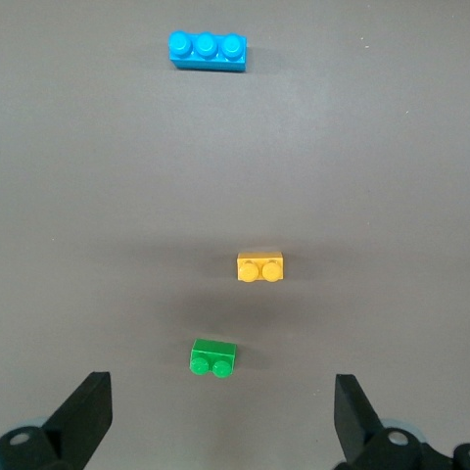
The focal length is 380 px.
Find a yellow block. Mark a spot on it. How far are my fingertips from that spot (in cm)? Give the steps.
Where the fingertips would meet: pixel (225, 382), depth ≈ 16.4 cm
Yellow block: pixel (256, 266), depth ≈ 51.4 cm
Ahead = object depth − fingertip depth = 51.4 − 16.4 = 35.0 cm
Right of the fingertips ≈ 2.0 cm
Down from the fingertips ≈ -2.5 cm
Straight-line distance = √(ahead² + right² + down²) = √(35.0² + 2.0² + (-2.5)²) = 35.1 cm
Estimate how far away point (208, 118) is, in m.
0.515
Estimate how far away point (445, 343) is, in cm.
57.3
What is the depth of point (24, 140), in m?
0.522
